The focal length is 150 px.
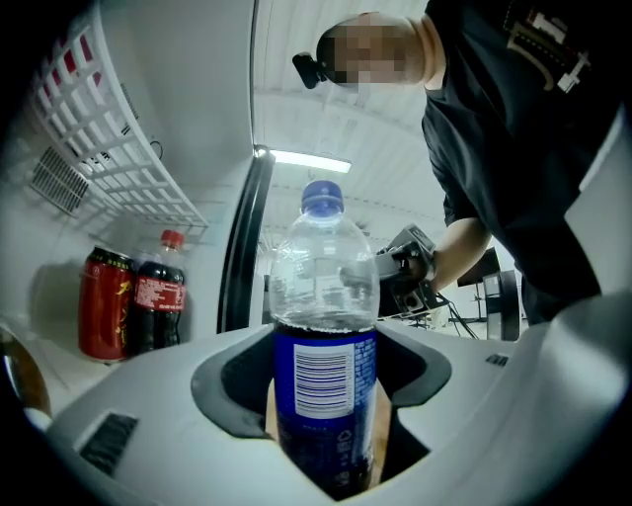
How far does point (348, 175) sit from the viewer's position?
2538mm

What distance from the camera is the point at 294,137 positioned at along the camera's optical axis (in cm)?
183.4

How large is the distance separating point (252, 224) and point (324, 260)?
0.234 metres

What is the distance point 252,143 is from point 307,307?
38.2 cm

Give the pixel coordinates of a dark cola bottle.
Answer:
(159, 302)

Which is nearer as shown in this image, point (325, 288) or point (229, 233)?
point (325, 288)

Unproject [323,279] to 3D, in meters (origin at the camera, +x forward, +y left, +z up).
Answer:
(0.091, -0.003, -0.017)

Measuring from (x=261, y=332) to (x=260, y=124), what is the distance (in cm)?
244.6

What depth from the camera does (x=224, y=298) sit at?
0.723 feet

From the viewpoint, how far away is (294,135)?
1.803 m

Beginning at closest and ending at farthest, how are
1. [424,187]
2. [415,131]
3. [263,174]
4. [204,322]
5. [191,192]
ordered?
[204,322]
[191,192]
[263,174]
[415,131]
[424,187]

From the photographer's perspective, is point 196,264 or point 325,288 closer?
point 325,288

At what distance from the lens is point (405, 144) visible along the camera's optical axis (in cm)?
180.4

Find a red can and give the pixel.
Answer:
[104, 302]

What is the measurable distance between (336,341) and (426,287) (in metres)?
0.233

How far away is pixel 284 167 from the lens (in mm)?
2375

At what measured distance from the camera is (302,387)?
6.8 centimetres

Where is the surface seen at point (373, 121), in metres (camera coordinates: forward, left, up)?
(1.530, -0.736, 1.746)

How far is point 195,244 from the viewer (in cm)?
21.6
